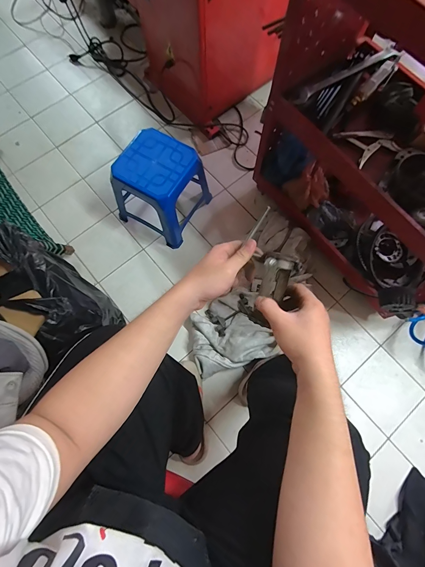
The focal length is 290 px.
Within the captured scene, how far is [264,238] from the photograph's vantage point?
3.330 feet

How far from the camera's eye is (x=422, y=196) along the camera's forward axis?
0.71 metres

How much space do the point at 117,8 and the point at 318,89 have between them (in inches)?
52.32

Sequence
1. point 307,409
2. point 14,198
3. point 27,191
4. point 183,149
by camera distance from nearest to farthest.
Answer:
point 307,409 < point 183,149 < point 14,198 < point 27,191

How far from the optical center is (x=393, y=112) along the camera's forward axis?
81.5 centimetres

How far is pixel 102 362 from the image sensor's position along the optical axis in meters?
0.38

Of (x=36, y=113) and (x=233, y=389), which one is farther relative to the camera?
(x=36, y=113)

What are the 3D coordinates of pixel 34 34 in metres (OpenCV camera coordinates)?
(-0.920, -1.285, 1.482)

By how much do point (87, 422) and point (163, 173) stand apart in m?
0.73

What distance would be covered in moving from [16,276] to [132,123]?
900 millimetres

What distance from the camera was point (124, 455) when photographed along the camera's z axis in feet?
1.34

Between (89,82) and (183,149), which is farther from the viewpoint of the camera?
(89,82)

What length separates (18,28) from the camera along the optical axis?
4.909ft

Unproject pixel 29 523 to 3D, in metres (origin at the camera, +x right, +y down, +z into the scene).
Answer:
(-0.163, 0.214, 0.256)

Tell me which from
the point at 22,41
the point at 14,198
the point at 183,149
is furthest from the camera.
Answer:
the point at 22,41

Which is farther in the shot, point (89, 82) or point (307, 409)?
point (89, 82)

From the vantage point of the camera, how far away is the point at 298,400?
36.6 cm

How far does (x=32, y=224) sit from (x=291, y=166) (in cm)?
89.2

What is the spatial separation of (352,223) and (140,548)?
40.73 inches

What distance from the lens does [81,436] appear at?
1.130 feet

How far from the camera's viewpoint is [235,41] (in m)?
1.16

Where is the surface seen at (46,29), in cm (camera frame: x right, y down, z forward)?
(-84.4, -129.1, 146.0)

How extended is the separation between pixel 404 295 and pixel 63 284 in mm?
820
